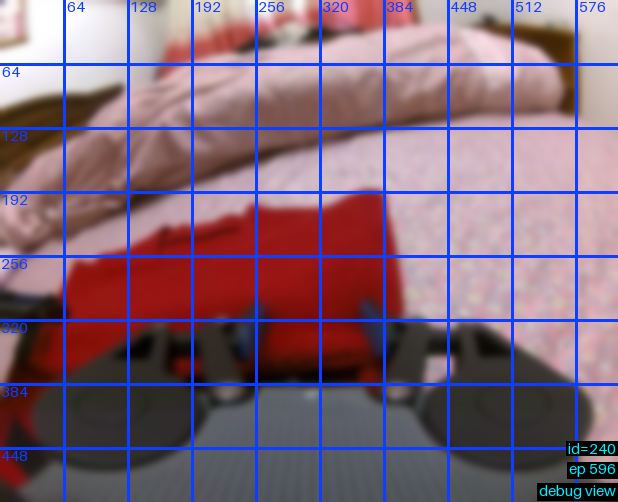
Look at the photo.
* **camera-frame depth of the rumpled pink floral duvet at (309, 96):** 454mm.
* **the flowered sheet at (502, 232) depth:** 210mm.
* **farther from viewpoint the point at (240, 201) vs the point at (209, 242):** The point at (240, 201).
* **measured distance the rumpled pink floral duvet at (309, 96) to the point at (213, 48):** 2314mm.
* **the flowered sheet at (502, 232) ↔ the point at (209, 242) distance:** 305mm.
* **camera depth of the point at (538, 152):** 311mm.
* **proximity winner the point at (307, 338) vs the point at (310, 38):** The point at (307, 338).
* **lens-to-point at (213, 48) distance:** 2037mm.
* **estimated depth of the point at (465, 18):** 1741mm.
